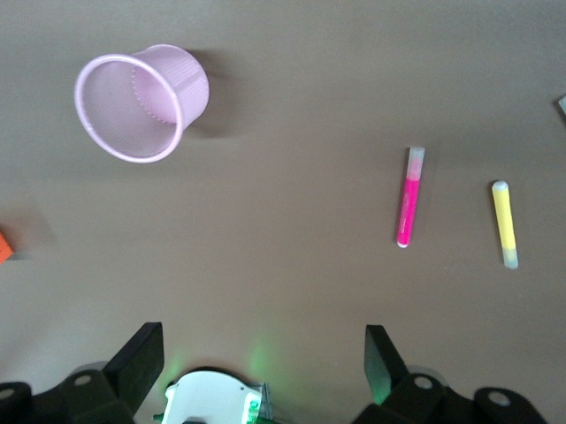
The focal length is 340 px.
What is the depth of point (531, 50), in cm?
31.9
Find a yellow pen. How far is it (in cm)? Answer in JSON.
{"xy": [500, 189], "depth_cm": 38.7}
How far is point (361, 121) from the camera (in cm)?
36.8
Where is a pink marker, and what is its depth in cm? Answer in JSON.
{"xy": [417, 152], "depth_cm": 37.6}
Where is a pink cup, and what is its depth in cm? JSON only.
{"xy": [138, 101], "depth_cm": 36.5}
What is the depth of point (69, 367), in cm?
66.6
